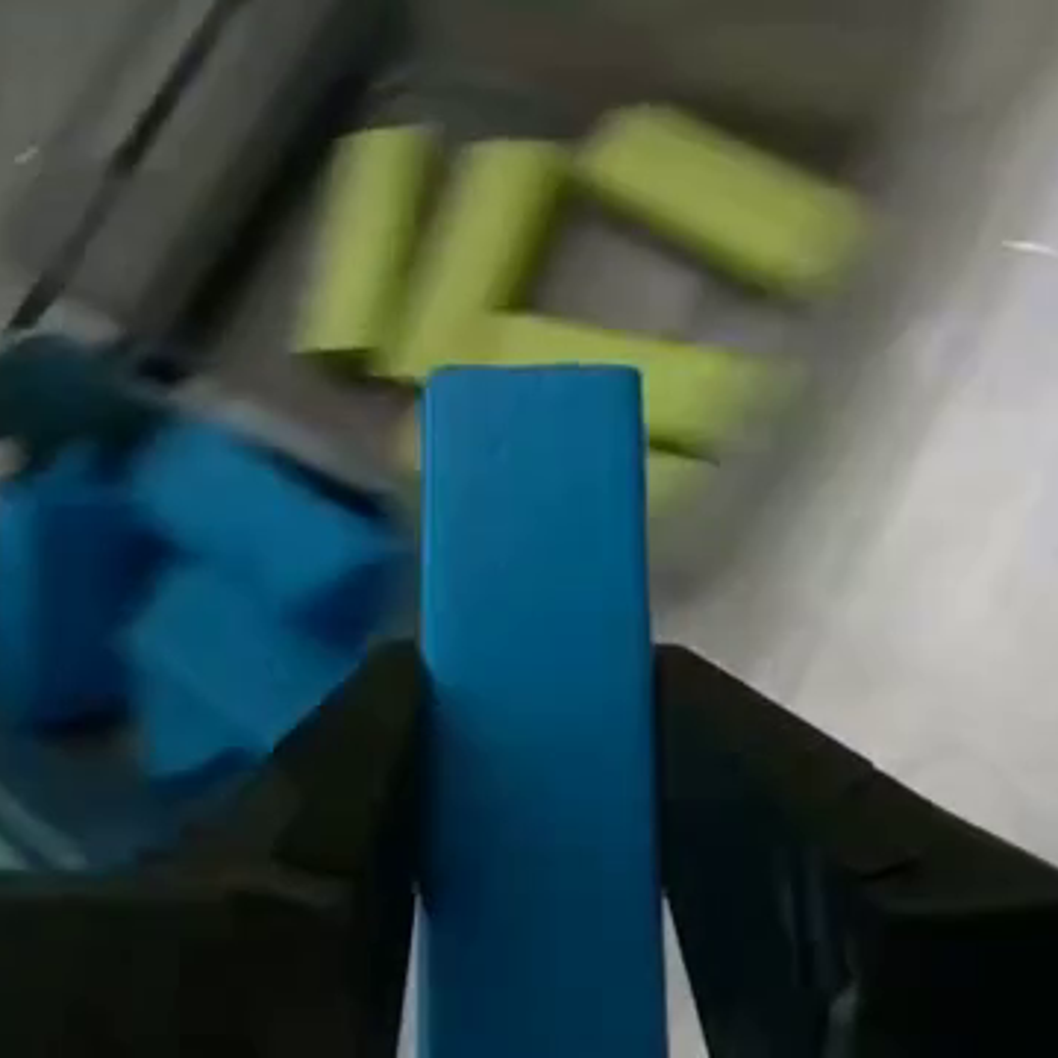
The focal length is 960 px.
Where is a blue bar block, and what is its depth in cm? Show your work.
Location: (66, 548)
Edges: (64, 483), (64, 721)
Apparent size = 721 - 483 = 238 px
Physical size ≈ 6.4 cm
Distance from the camera = focal length · physical size / apparent size = 960 · 6.4 / 238 = 25.8 cm
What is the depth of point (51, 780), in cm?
23.4
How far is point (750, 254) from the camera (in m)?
0.23
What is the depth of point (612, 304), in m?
0.26
